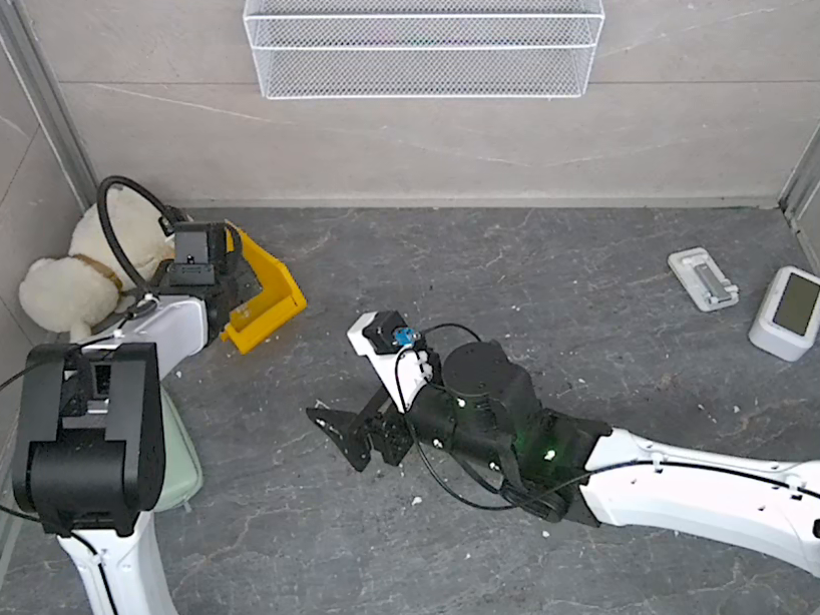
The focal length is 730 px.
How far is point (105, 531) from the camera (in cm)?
54.9
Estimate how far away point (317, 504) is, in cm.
90.7
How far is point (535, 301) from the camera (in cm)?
110.8
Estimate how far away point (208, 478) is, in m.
0.926
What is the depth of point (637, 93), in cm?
110.8
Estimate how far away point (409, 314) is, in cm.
109.2
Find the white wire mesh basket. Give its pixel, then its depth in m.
(322, 39), 0.905 m
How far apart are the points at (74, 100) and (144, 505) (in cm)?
78.2
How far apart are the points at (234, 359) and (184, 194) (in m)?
0.365
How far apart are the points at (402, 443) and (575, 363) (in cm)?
41.9
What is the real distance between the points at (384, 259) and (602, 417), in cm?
41.0
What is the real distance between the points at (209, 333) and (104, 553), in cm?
25.4
